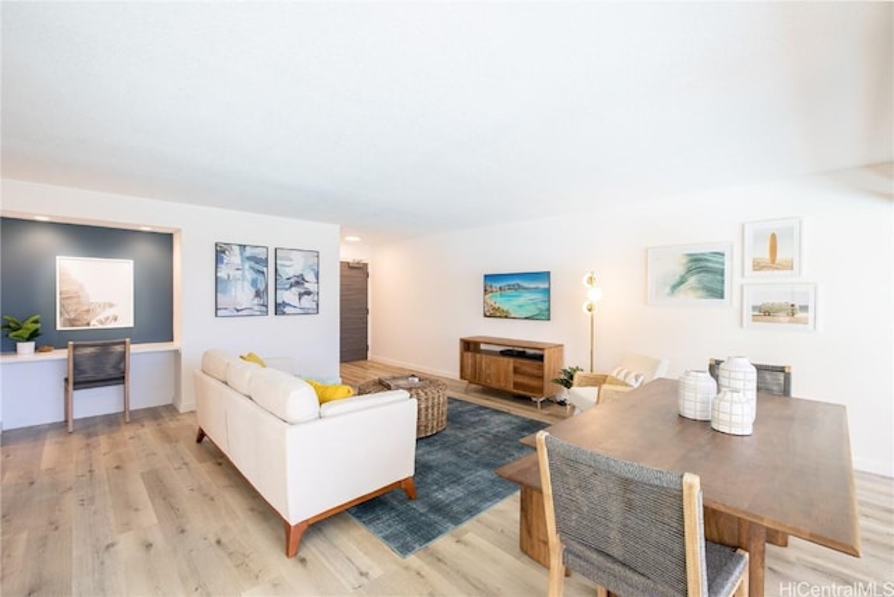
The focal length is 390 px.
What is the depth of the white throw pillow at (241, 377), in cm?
265.2
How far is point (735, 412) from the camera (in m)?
1.688
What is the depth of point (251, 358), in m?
3.472
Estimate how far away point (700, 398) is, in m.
1.881
